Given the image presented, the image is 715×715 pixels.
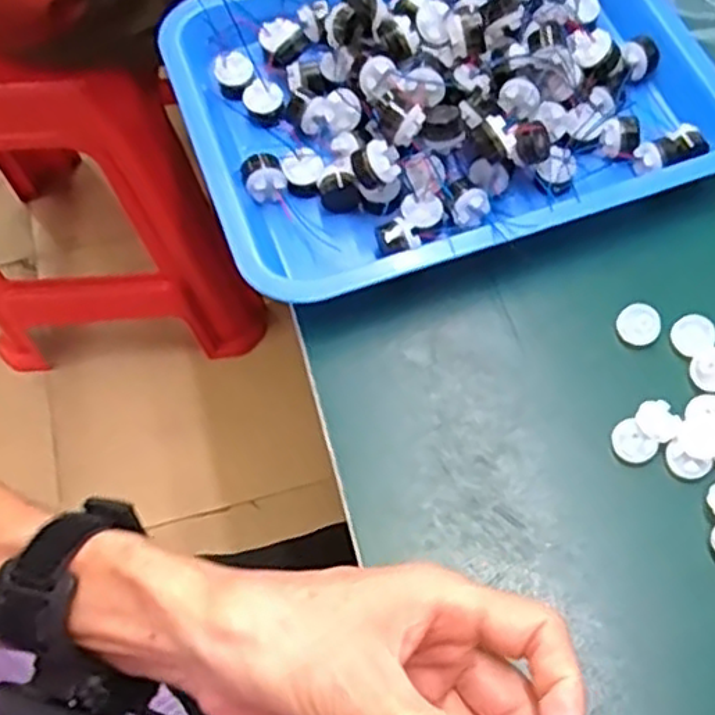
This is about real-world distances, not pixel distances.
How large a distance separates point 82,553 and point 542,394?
0.219 meters

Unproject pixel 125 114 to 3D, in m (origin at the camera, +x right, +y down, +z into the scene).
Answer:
(-0.246, -0.261, 0.945)

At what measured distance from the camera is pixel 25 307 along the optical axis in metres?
1.185

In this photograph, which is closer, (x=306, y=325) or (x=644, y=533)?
(x=644, y=533)

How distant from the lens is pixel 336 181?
1.461 feet

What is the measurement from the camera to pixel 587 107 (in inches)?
18.13

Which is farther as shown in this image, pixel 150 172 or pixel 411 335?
pixel 150 172

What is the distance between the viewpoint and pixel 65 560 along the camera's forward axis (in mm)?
295

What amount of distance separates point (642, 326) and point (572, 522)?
109mm

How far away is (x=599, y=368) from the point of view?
402 mm

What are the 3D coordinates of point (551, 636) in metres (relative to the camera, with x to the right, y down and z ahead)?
(0.064, 0.093, 0.260)

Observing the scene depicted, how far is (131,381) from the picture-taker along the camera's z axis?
50.91 inches

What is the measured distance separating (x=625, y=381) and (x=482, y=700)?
0.186 metres

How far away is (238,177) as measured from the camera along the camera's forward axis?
0.456 metres

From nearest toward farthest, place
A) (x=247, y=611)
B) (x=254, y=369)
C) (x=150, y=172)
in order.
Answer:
(x=247, y=611)
(x=150, y=172)
(x=254, y=369)

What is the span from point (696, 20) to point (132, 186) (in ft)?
2.368

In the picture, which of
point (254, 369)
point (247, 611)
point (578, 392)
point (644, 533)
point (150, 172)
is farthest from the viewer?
point (254, 369)

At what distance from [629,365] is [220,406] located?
0.962m

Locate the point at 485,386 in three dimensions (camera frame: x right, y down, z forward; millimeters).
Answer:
(64, 15, 403)

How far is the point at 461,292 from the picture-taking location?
0.432 meters

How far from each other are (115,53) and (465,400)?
2.086 feet

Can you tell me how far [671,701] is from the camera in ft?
1.056
